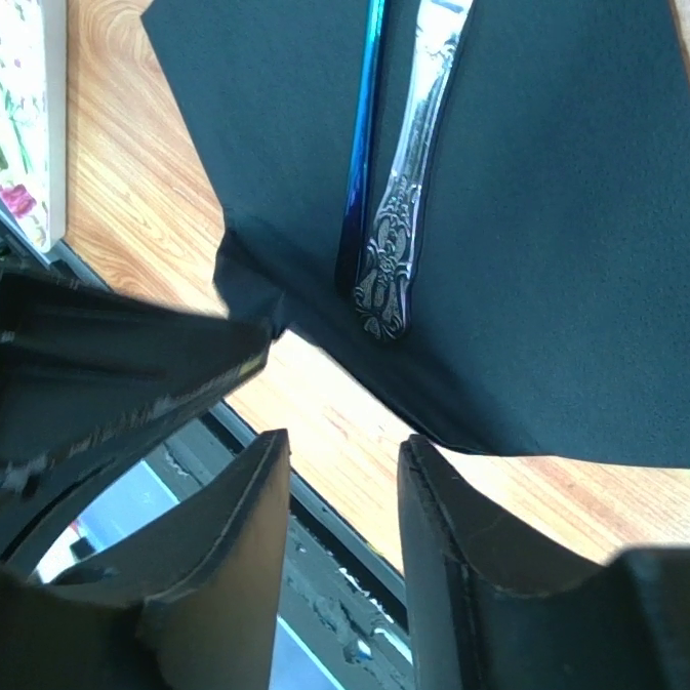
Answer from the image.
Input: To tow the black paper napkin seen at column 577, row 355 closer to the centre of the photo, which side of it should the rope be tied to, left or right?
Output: Left
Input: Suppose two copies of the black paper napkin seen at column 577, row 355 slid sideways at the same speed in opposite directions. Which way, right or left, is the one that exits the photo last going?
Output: Left
